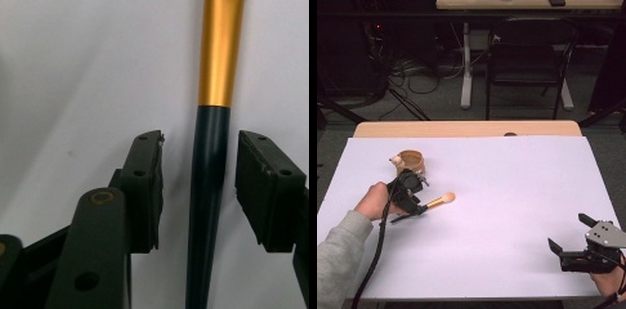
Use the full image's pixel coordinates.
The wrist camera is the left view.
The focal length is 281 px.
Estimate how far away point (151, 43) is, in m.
0.112
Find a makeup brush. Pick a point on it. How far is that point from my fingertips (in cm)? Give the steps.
Where the fingertips would meet: at (206, 159), depth ~ 11.2 cm
Makeup brush: at (211, 160), depth ~ 9.4 cm
Ahead = object depth - fingertip depth = 9.4 - 11.2 = -1.8 cm
Right of the fingertips ~ 0.0 cm
Down from the fingertips ~ 0.0 cm
Total distance = sqrt(ahead**2 + right**2 + down**2) = sqrt((-1.8)**2 + 0.0**2 + 0.0**2) = 1.8 cm
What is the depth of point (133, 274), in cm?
11.7
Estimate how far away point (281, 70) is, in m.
0.112
